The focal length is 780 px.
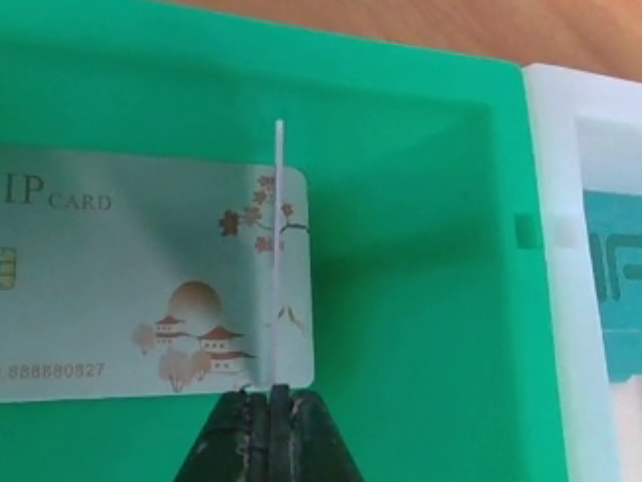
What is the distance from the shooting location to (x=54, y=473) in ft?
0.577

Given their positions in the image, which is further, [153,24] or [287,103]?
[287,103]

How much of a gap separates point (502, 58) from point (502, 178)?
0.129 metres

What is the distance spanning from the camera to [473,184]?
0.158 metres

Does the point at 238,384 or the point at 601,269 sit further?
the point at 601,269

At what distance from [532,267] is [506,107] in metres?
0.032

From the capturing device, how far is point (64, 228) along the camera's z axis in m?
0.165

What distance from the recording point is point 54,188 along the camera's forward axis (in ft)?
0.541

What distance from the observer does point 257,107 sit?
0.149 meters

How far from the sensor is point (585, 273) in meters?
0.156

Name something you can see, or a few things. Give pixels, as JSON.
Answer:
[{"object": "thin white edge-on card", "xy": [277, 249]}]

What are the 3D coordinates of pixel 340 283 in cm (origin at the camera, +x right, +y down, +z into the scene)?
(0.5, 1.0, 20.0)

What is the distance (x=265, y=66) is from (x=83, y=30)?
32 millimetres

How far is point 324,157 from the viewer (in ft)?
0.600

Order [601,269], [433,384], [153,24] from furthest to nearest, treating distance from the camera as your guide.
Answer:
[601,269] → [433,384] → [153,24]

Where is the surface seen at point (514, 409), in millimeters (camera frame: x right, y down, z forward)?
(35, 30, 147)

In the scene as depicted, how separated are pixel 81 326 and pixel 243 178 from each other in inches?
2.04

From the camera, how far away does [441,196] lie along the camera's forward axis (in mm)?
167
